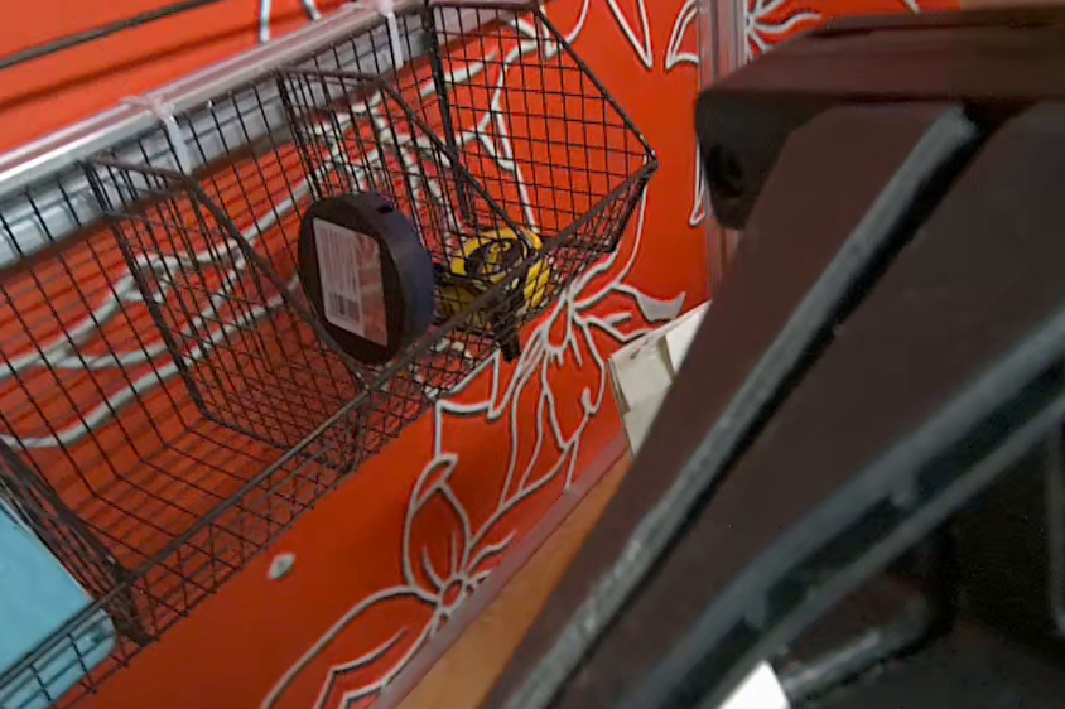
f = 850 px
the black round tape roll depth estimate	422 mm.
